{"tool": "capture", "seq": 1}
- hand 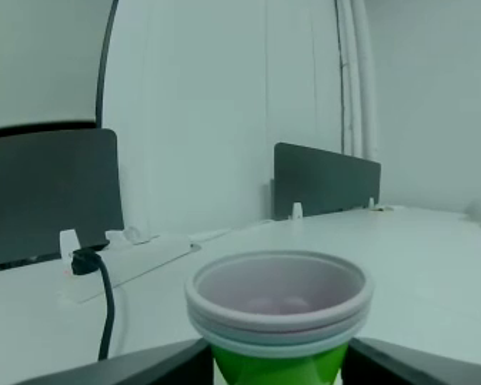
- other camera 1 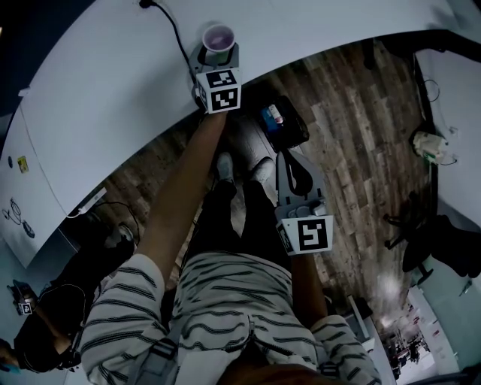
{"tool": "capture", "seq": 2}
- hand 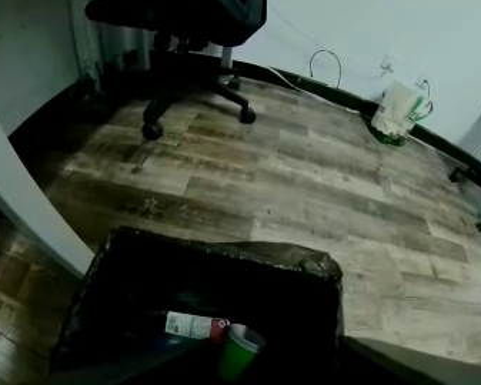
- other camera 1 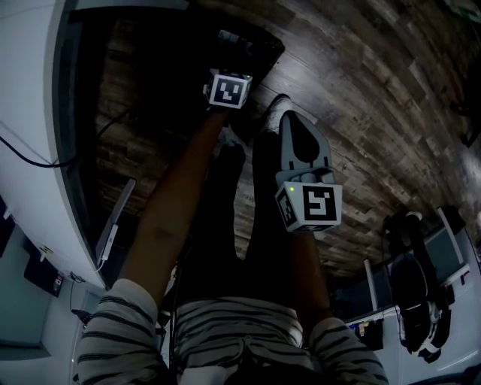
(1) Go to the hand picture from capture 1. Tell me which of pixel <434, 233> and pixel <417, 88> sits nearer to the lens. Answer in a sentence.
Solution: Pixel <434, 233> is nearer the lens.
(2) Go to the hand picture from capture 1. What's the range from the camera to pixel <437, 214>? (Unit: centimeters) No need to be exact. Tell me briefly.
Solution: About 76 cm.
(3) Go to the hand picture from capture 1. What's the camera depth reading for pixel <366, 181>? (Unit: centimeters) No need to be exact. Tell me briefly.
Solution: About 99 cm from the camera.
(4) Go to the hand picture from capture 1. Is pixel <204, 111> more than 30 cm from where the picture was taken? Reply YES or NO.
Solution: YES
